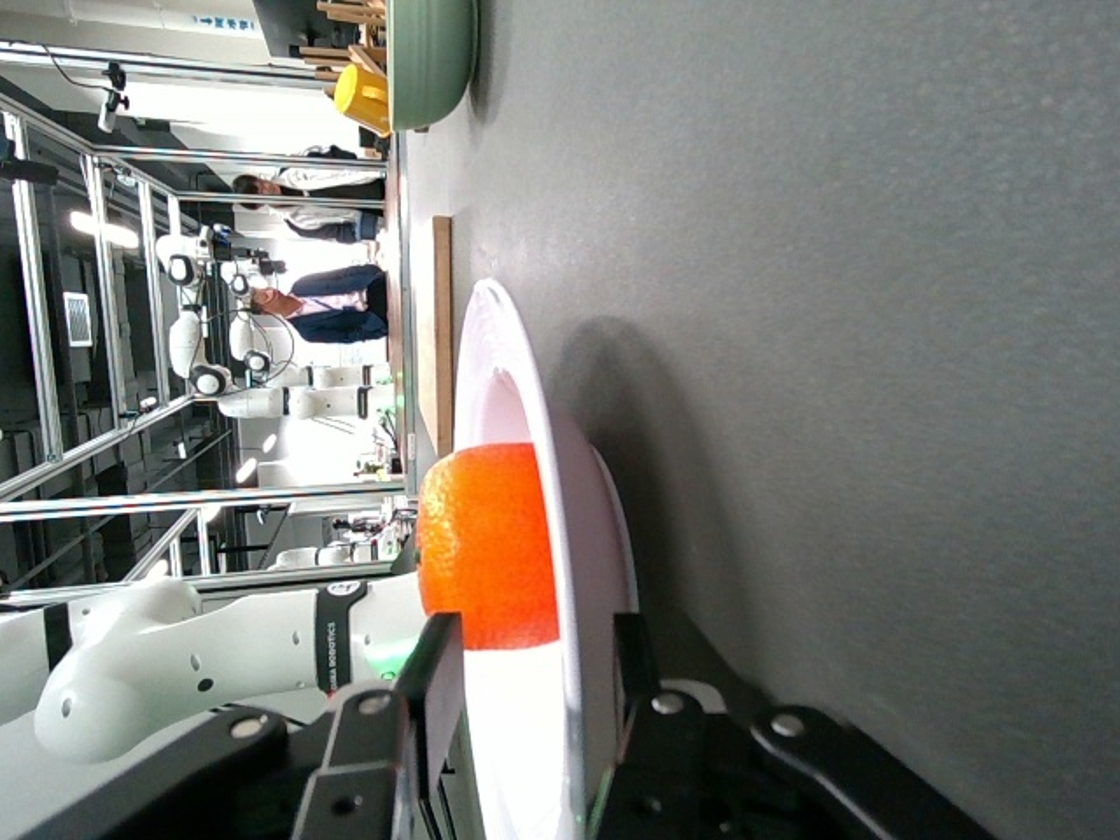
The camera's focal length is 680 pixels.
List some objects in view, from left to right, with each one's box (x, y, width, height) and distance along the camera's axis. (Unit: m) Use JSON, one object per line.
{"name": "yellow mug", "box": [332, 65, 58, 71], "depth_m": 0.865}
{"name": "green bowl", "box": [387, 0, 91, 131], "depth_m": 0.424}
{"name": "orange fruit", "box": [416, 443, 142, 206], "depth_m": 0.187}
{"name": "white bowl", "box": [455, 280, 182, 560], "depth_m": 0.247}

